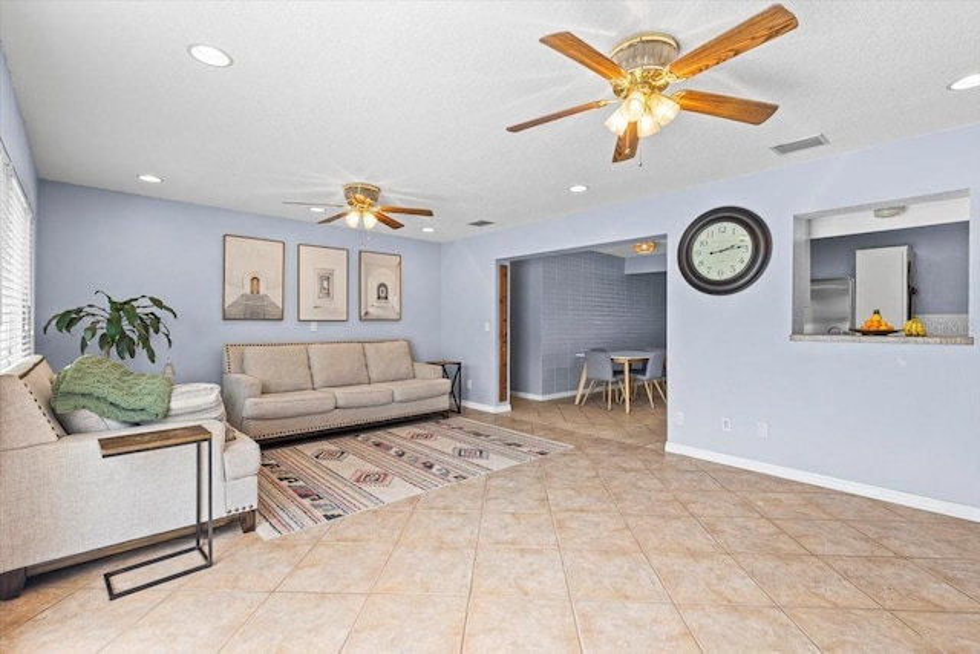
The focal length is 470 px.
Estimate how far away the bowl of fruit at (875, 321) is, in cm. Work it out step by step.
Edge pixels: (854, 332), (879, 309)
Real size ≈ 23.0 cm
Size in pixels = √((879 − 854)² + (332 − 309)²) = 34 px
Depth = focal length × real size / size in pixels = 470 × 23.0 / 34 = 317.9 cm
